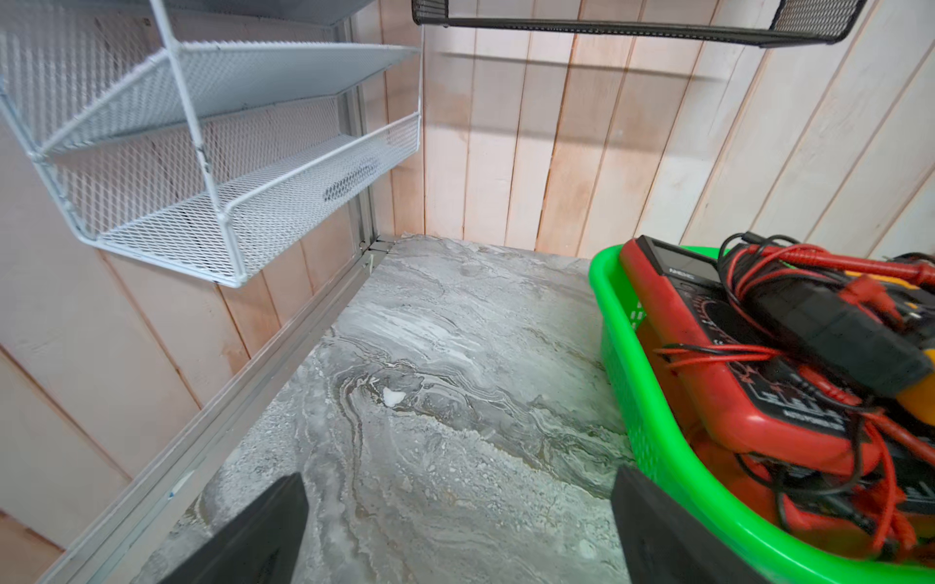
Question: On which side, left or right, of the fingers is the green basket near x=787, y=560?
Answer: right

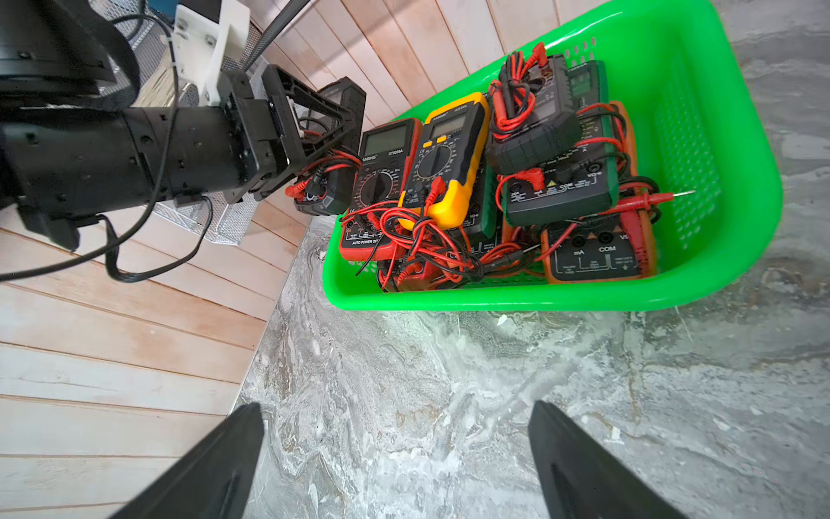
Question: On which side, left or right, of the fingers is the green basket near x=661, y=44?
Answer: right

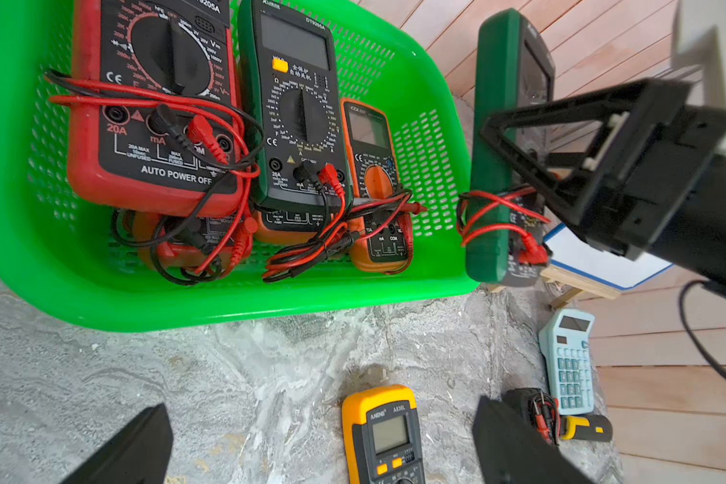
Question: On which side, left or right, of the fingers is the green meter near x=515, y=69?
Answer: right

